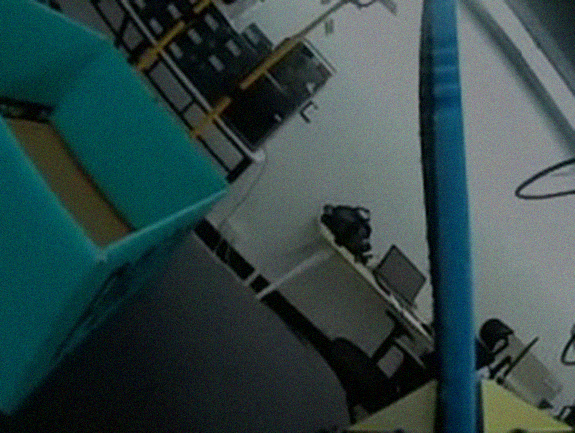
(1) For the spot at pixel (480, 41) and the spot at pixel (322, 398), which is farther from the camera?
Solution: The spot at pixel (480, 41), I'd say.
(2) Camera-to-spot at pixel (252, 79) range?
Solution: 2.36 metres or so.
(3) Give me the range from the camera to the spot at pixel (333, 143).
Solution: About 3.07 metres from the camera.
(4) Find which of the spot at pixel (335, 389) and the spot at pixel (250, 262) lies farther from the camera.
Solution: My answer is the spot at pixel (250, 262).
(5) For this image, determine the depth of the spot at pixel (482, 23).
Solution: About 2.86 metres.
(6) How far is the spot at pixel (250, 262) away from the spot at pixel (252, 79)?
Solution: Estimated: 1.32 metres.
